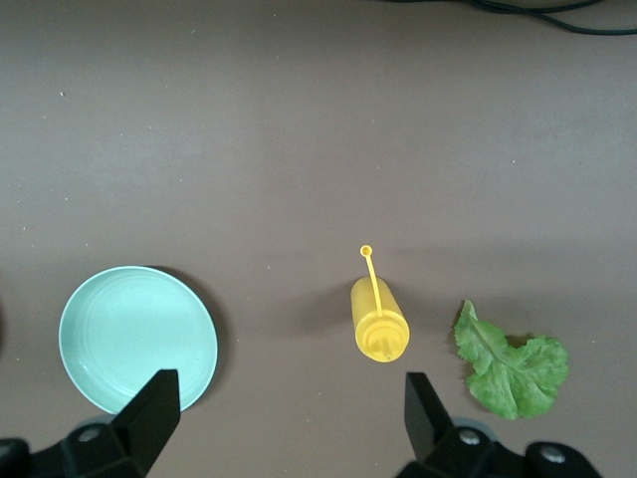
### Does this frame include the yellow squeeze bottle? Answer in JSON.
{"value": true}

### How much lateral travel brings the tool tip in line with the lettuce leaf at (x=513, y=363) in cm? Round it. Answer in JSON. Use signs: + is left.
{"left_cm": -25}

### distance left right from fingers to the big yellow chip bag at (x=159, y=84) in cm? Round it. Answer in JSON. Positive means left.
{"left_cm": null}

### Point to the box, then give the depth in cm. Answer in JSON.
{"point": null, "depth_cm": null}

